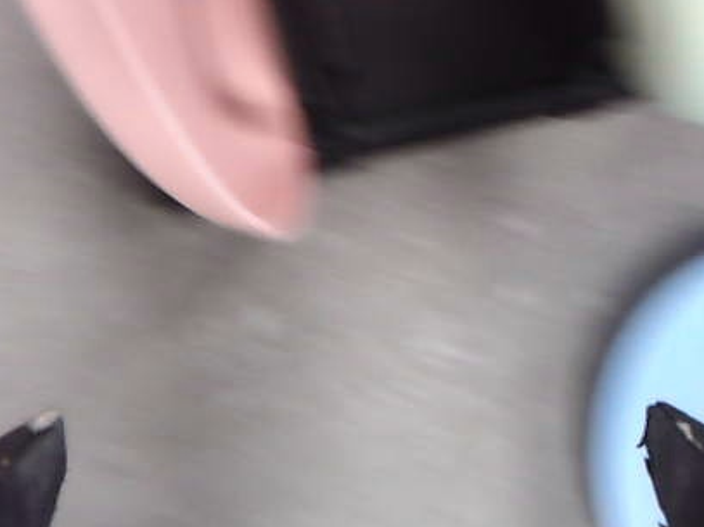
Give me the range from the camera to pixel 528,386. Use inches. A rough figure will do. 14 inches
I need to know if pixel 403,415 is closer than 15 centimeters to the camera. no
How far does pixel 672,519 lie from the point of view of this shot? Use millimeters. 113 millimeters
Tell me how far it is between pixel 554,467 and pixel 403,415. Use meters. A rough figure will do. 0.07 meters
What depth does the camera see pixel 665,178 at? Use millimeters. 364 millimeters
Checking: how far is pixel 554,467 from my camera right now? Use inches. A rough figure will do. 13 inches
